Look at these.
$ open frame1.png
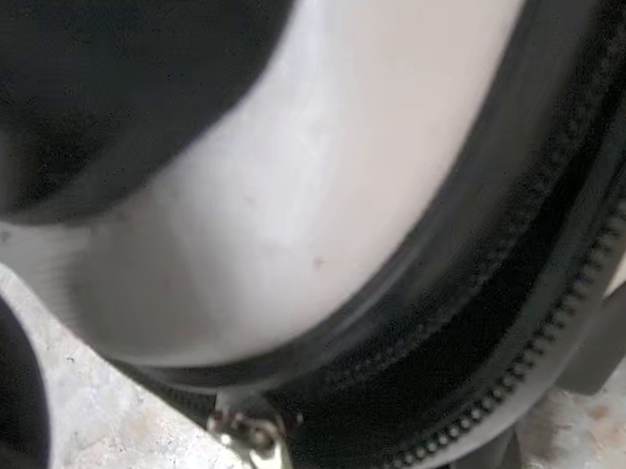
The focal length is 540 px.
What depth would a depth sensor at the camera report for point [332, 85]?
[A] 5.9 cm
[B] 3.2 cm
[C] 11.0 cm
A
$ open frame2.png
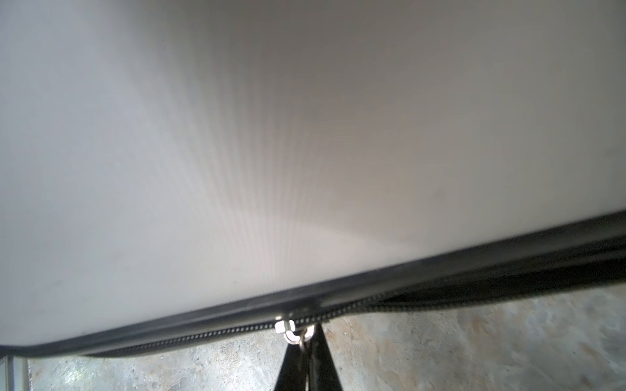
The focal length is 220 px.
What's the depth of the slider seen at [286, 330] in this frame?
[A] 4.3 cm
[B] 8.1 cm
B
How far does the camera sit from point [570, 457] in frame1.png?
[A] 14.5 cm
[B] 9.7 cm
A
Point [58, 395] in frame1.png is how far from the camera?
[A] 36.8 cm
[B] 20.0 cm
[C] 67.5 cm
A
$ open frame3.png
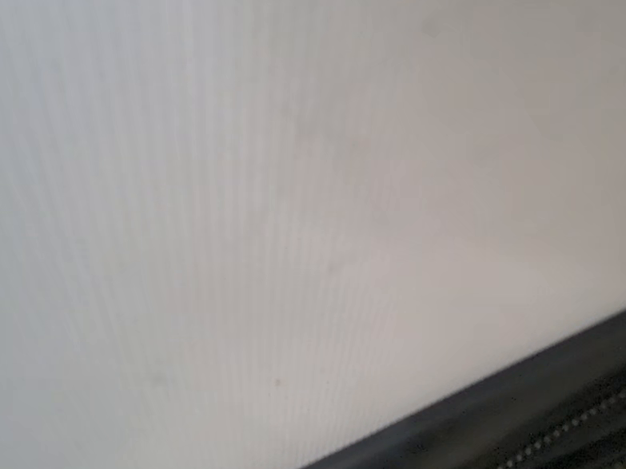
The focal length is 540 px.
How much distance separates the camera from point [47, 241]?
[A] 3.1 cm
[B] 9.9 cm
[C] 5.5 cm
C
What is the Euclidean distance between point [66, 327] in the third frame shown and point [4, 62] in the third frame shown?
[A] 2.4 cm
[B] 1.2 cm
A
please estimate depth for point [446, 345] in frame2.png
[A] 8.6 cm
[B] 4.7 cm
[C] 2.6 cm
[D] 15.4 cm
D
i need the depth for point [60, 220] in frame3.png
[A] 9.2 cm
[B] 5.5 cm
B
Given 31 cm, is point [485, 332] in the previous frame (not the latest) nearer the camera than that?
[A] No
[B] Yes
B
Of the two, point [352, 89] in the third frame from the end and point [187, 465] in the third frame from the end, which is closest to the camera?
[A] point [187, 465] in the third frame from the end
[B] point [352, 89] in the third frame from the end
B
